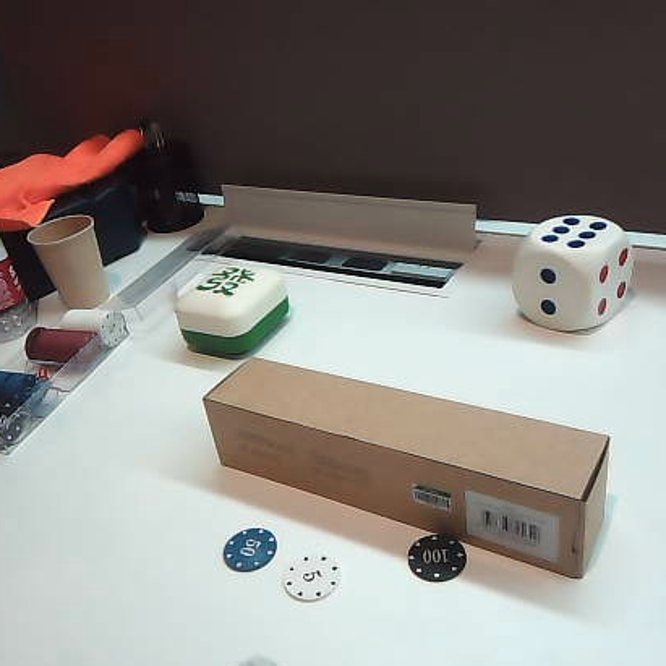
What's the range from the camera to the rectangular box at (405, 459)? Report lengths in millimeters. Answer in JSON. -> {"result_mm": 485}
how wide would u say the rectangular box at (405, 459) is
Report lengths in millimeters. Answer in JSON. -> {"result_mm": 91}
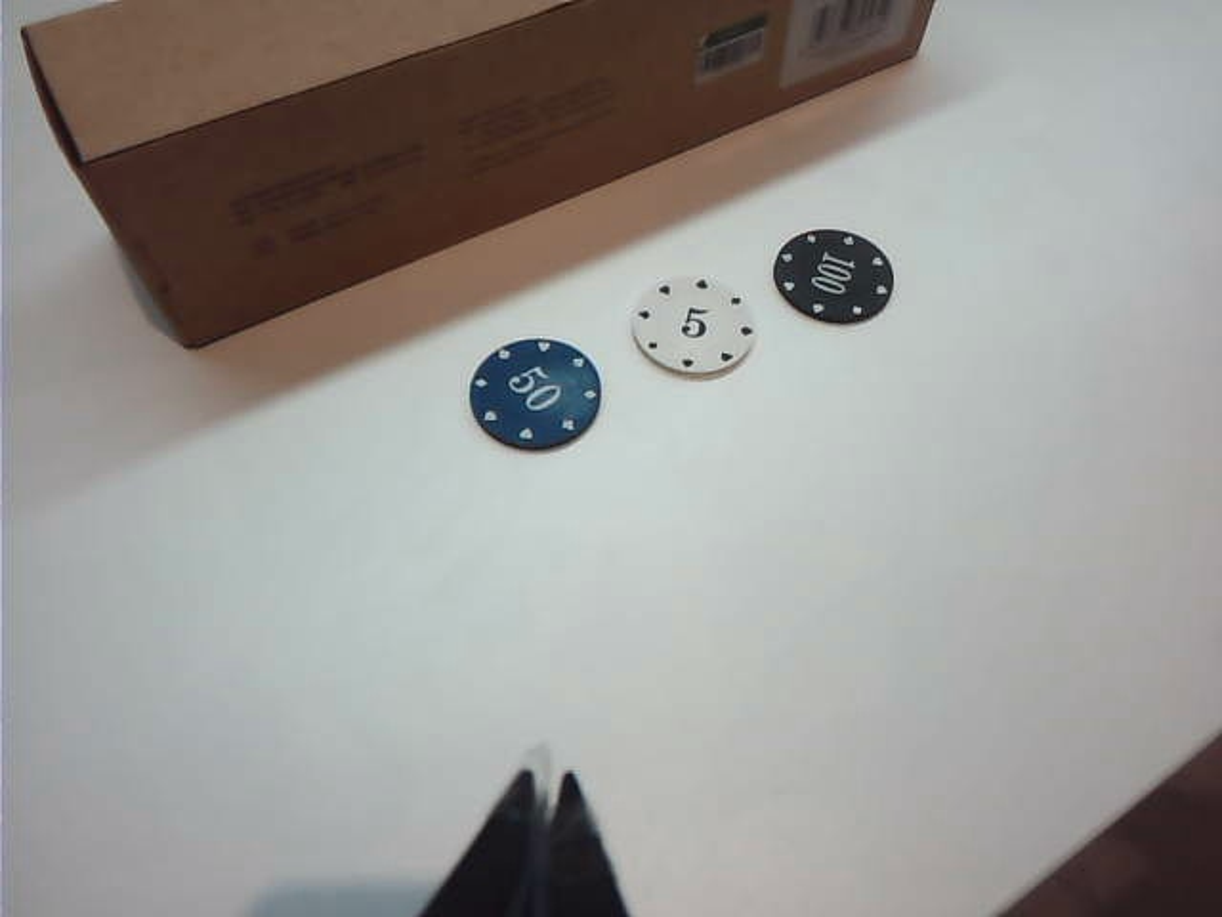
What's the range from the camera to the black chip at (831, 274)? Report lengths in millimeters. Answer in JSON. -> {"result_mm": 282}
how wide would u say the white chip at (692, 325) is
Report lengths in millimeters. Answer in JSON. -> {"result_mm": 38}
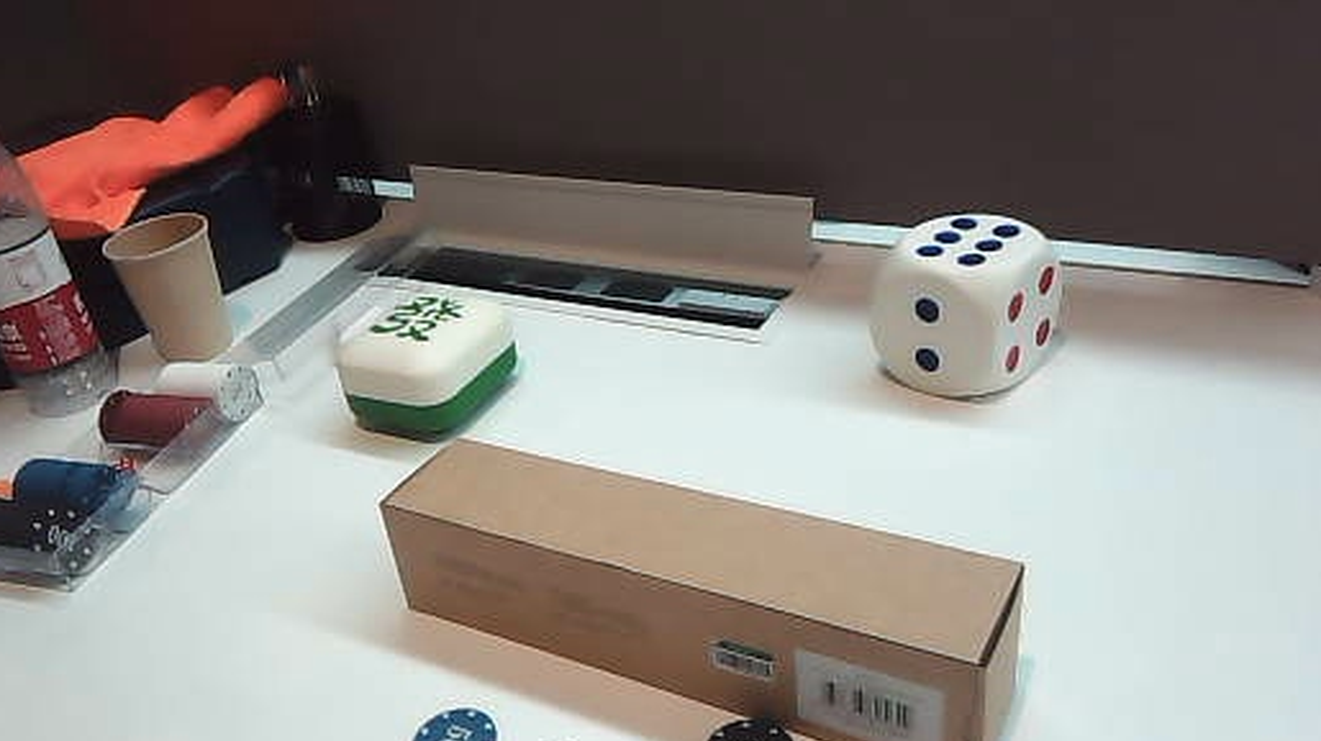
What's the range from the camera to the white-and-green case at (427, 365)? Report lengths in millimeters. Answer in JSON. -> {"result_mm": 703}
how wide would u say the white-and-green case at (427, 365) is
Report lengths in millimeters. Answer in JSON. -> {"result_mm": 116}
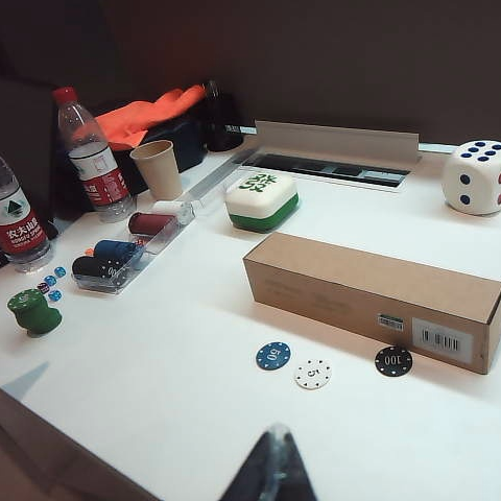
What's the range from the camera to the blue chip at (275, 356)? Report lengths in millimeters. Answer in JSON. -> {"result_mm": 521}
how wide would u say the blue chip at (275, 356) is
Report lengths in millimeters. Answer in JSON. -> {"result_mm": 39}
